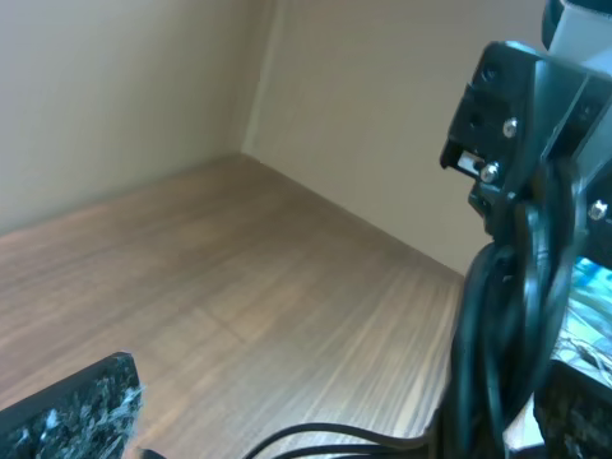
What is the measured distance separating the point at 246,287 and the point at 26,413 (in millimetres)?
627

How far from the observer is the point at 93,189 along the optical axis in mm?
755

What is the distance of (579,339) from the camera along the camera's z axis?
2.19 m

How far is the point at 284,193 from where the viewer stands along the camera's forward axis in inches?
38.59

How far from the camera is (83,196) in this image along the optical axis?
74.1 centimetres

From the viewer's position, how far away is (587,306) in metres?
2.22

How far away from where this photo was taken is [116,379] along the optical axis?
0.09 metres

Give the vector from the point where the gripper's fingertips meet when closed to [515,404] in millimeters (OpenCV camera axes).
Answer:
(41, 6, -4)

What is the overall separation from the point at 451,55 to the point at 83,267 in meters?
0.73

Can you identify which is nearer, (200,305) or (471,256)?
(200,305)

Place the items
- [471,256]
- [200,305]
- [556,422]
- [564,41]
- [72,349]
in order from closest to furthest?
[556,422] < [564,41] < [72,349] < [200,305] < [471,256]

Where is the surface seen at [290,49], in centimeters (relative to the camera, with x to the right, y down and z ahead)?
(-3.4, -40.3, 92.6)

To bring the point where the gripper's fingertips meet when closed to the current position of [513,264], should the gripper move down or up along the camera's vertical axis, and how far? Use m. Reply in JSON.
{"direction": "up", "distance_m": 0.025}

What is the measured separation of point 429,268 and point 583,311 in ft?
6.36

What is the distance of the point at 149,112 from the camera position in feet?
2.53

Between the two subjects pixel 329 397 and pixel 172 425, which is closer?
pixel 172 425

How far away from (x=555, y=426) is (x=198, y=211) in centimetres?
78.9

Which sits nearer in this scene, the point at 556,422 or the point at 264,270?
the point at 556,422

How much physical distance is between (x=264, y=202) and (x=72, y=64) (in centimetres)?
42.9

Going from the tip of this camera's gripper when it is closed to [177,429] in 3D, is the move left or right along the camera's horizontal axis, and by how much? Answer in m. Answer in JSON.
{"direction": "left", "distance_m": 0.150}

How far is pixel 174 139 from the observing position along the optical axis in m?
0.86

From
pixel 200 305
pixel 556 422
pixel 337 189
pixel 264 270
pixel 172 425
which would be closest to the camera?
pixel 556 422

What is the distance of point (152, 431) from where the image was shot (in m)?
0.46

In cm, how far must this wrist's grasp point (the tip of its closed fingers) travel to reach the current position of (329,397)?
50.3

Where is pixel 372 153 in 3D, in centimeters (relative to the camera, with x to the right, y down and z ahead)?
(15.1, -17.0, 91.8)

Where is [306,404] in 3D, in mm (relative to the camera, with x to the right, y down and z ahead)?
(2, 229, 540)

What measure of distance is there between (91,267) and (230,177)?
0.40m
